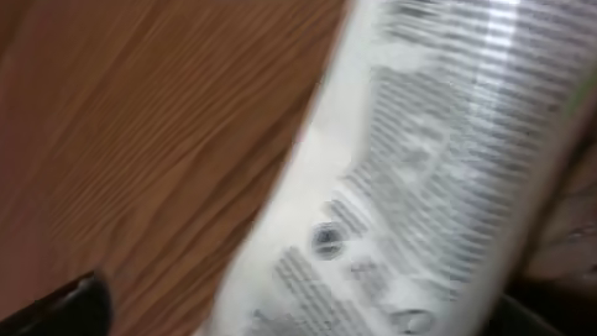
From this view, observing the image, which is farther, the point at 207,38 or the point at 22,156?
the point at 22,156

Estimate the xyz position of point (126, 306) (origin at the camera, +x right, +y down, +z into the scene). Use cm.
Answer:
(-9.1, 7.3, 21.3)

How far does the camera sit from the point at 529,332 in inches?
2.93

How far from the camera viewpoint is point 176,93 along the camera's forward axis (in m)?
0.191

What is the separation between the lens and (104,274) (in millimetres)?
230

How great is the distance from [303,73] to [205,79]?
56 mm

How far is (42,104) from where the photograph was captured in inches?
12.30

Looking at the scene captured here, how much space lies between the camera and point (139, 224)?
208 mm

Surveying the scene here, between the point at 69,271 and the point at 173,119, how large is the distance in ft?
0.480

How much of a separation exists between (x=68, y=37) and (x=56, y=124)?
0.064m

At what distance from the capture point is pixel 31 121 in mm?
328

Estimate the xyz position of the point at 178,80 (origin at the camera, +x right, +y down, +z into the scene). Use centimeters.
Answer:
(-5.8, -4.2, 19.0)

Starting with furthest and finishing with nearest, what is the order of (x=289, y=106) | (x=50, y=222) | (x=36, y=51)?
(x=36, y=51) > (x=50, y=222) > (x=289, y=106)

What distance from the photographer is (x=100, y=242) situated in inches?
9.27

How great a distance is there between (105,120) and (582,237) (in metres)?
0.237

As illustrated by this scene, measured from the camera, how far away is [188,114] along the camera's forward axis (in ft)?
0.603

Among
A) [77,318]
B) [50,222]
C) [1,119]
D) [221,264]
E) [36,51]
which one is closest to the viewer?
[77,318]

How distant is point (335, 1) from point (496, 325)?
0.343 ft

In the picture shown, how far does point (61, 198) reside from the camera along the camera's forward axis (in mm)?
278

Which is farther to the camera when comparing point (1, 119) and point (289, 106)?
point (1, 119)

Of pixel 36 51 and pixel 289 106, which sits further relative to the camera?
pixel 36 51

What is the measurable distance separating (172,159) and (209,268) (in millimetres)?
56

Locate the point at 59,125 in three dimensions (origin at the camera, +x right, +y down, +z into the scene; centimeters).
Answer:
(-17.4, -3.1, 28.5)
